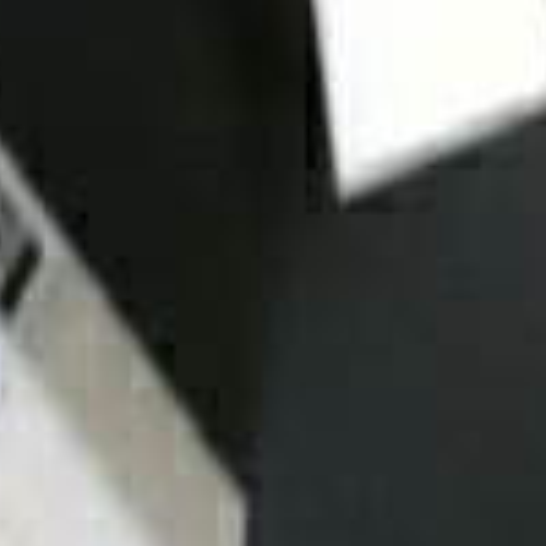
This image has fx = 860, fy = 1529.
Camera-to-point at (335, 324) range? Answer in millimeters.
Around 144 mm
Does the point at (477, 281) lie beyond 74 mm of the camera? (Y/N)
Y
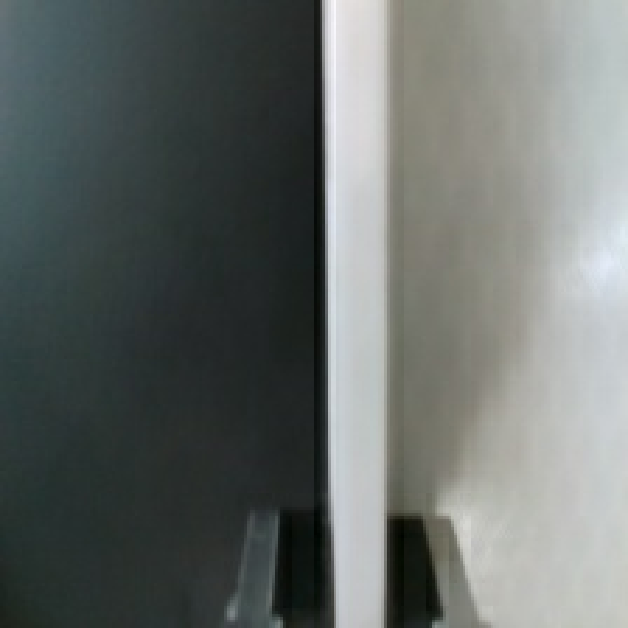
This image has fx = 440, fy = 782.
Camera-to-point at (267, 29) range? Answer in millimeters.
Around 95 mm
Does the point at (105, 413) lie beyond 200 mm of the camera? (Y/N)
N
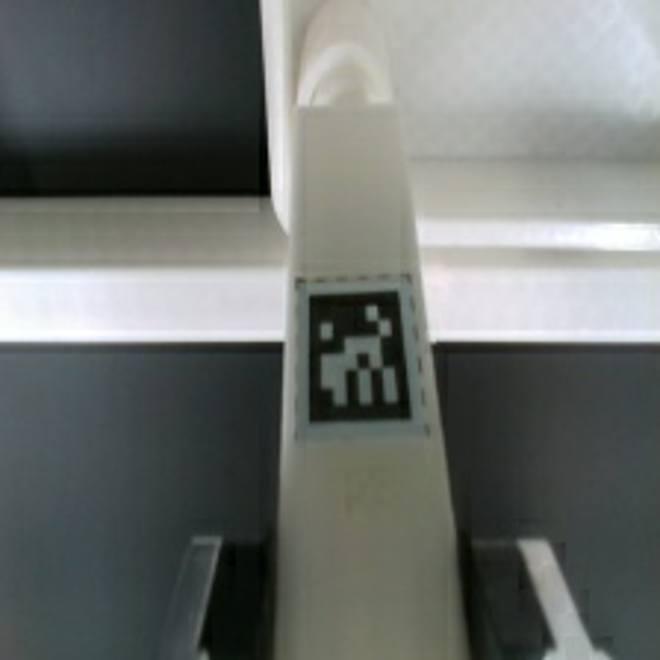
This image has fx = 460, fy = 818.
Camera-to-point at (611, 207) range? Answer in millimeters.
Around 176 mm
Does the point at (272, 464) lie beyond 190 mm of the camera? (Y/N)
Y
